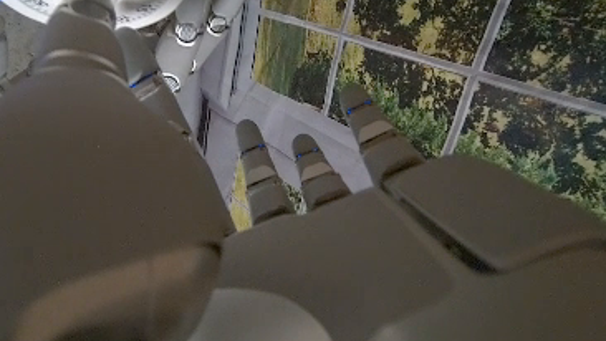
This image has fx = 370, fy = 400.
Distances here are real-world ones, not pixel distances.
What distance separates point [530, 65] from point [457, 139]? 10.8 cm.
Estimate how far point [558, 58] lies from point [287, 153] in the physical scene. 41.3 cm.
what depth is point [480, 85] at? 47.7 cm.
